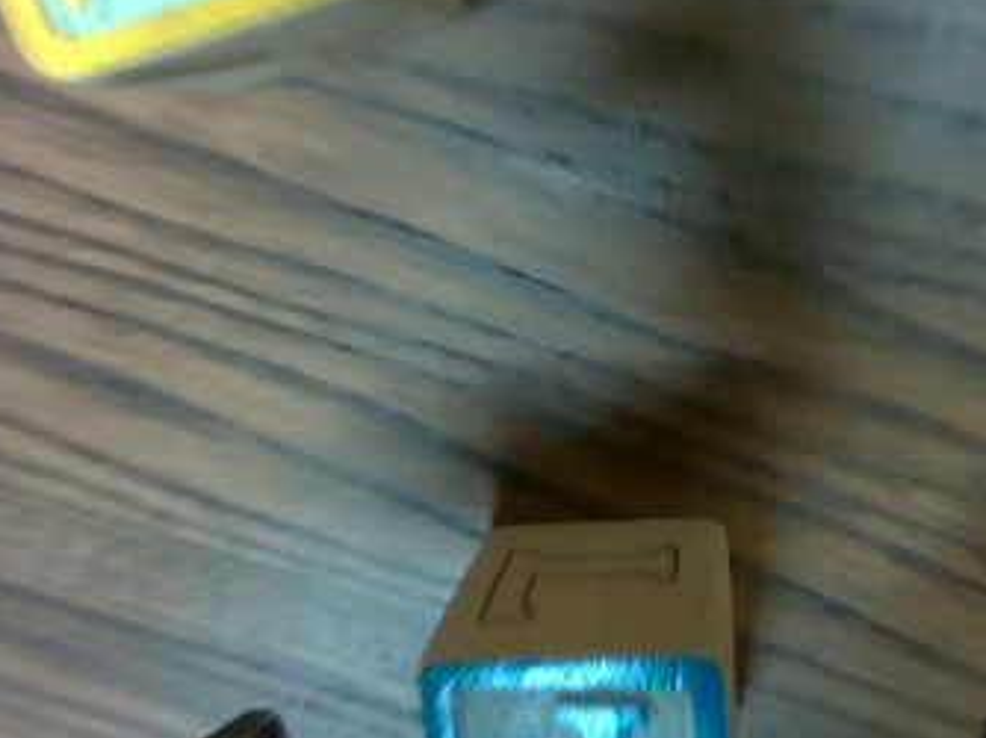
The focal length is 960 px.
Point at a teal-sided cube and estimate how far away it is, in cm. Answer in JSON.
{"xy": [580, 656], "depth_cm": 8.7}
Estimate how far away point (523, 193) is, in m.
0.10
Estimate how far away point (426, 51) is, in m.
0.10
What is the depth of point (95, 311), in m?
0.11
